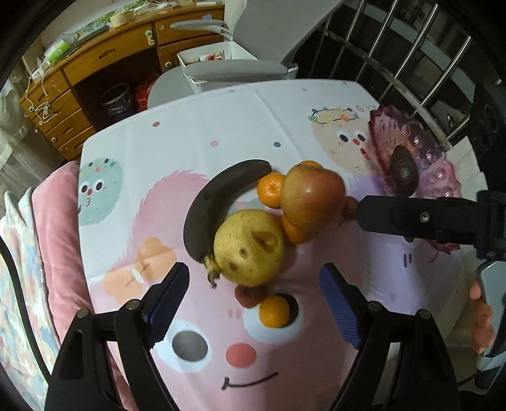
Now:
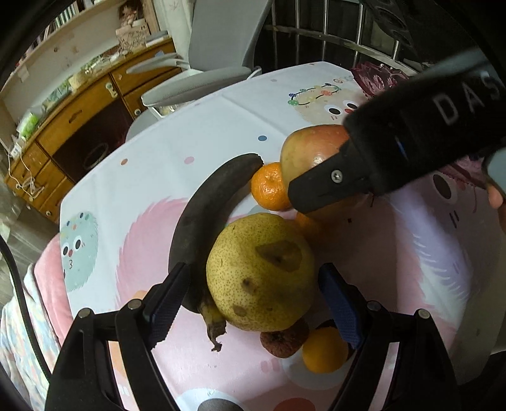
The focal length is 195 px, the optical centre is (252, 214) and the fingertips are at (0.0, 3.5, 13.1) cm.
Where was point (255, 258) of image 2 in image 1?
[250, 238]
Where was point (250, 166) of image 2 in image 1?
[261, 170]
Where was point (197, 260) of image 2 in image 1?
[208, 227]
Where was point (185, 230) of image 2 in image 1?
[203, 203]
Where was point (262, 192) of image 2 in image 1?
[264, 193]
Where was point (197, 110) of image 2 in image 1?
[230, 96]
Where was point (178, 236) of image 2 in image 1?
[197, 205]
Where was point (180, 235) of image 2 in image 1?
[198, 205]
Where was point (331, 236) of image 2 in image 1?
[301, 238]
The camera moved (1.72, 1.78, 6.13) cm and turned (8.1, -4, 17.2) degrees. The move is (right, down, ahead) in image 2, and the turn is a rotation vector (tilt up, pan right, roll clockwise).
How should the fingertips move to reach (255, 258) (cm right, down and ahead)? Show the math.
In image 1: (250, 238)
Lens distortion: small
With the camera's turn undone = (250, 238) rotated by (-8.1, 4, -17.2) degrees = (275, 264)
Disparity in x = 275 − 255 = 20 px
Pixels from centre = 275 − 252 = 23 px
Depth = (focal length × move right − pixels from centre × move ahead) / disparity = (195 × 1.72 − 23 × 6.13) / 20 = (335.4 − 140.99) / 20 = 194.41 / 20 = 9.7 cm
Right of the camera = (x − centre x) × depth / focal length = (255 − 252) × 9.7 / 195 = 0.1 cm
Down from the camera = (y − centre y) × depth / focal length = (258 − 214) × 9.7 / 195 = 2.2 cm
From the fingertips = (right, down, depth) − fingertips = (0.1, 2.2, 9.7) − (0.0, 3.5, 13.1) = (0.1, -1.3, -3.4) cm
If I closed now, would that point be between the fingertips? no
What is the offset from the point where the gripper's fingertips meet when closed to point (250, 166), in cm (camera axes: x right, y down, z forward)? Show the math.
In image 1: (261, 170)
Lens distortion: small
With the camera's turn undone = (261, 170) rotated by (-8.1, 4, -17.2) degrees = (265, 195)
Disparity in y = 195 − 166 = 29 px
Pixels from centre = 195 − 214 = -19 px
Depth = (focal length × move down − pixels from centre × move ahead) / disparity = (195 × 1.78 − (-19) × 6.13) / 29 = (347.1 − (-116.47)) / 29 = 463.57 / 29 = 16.0 cm
Right of the camera = (x − centre x) × depth / focal length = (250 − 252) × 16.0 / 195 = -0.2 cm
Down from the camera = (y − centre y) × depth / focal length = (166 − 214) × 16.0 / 195 = -3.9 cm
From the fingertips = (right, down, depth) − fingertips = (-0.2, -3.9, 16.0) − (0.0, 3.5, 13.1) = (-0.2, -7.4, 2.9) cm
If I closed now, would that point be between the fingertips? no
